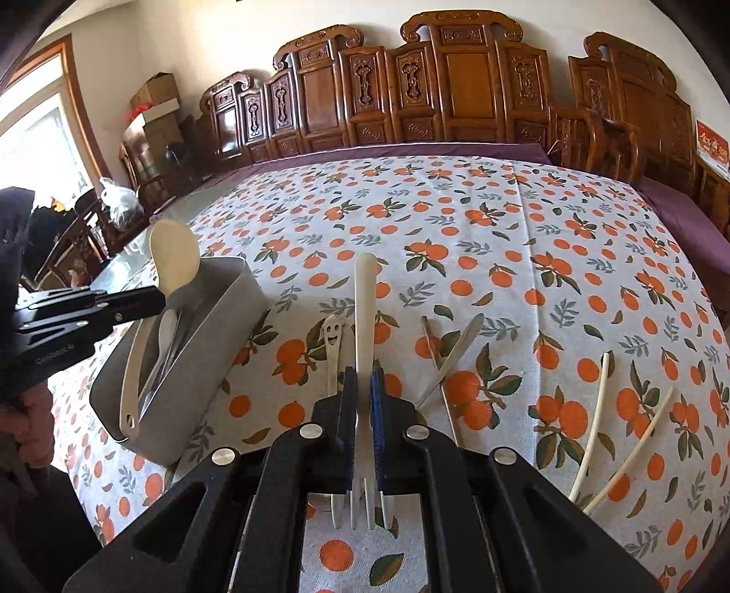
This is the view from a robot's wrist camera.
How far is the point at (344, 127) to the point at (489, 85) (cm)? 69.8
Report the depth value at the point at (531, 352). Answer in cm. 18.3
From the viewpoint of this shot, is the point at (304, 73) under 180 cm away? yes
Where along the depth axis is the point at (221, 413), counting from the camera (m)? 0.199
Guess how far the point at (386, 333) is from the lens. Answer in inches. 8.9
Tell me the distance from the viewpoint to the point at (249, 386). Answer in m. 0.214
